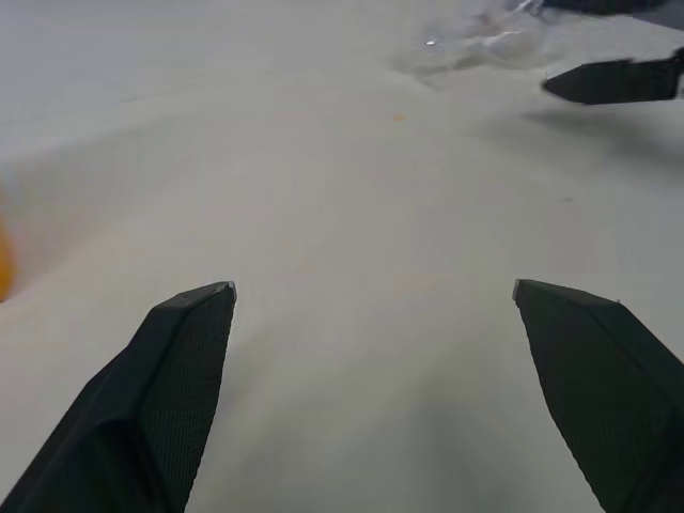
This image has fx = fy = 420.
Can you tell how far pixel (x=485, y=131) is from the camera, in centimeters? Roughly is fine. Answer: 28 cm
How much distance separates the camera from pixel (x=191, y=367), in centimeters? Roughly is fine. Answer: 7 cm
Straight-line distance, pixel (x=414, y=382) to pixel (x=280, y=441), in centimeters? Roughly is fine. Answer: 5 cm
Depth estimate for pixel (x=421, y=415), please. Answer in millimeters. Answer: 129 mm
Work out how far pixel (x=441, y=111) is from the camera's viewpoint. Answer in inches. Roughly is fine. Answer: 12 in
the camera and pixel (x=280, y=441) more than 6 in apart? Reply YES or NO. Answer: NO
